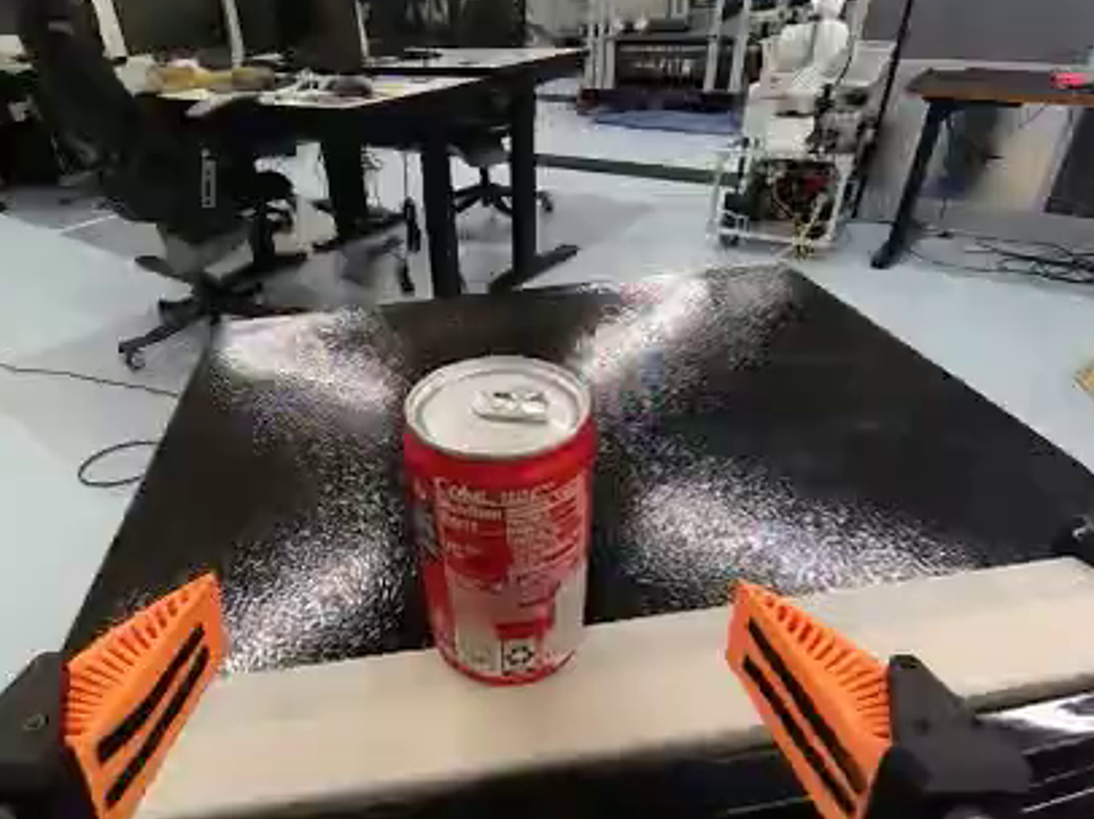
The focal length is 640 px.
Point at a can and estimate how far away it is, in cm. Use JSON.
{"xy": [497, 427], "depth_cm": 18.0}
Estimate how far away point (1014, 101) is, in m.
2.070
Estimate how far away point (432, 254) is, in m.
2.151
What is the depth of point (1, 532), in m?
1.530
